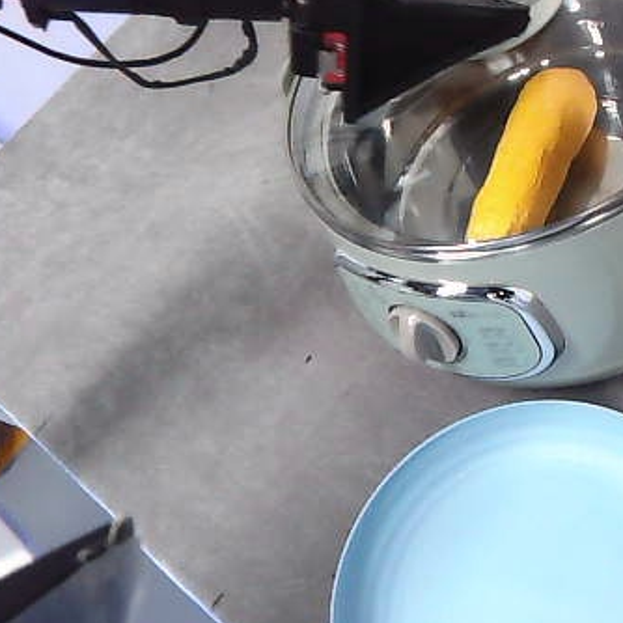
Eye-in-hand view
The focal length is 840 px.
To be in the horizontal centre of the wrist-camera image, the steamer would need to be nudged to the left.
The correct sideways move for the gripper to avoid the corn is to the left.
Toward the steamer located at <610, 288>, the plate located at <539, 609> needs a camera-frame move of 27 mm to the right, 151 mm up and 33 mm back.
Vertical direction in the photo, the steamer to the corn: up.
